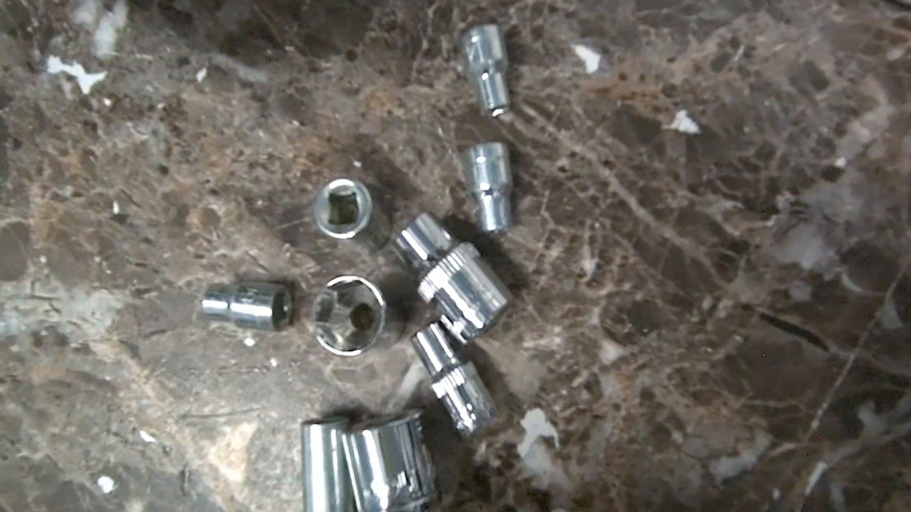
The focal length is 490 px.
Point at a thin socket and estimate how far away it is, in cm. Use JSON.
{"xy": [253, 306], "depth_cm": 11.9}
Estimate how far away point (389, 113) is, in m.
0.129
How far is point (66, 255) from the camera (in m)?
0.135
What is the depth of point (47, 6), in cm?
14.1
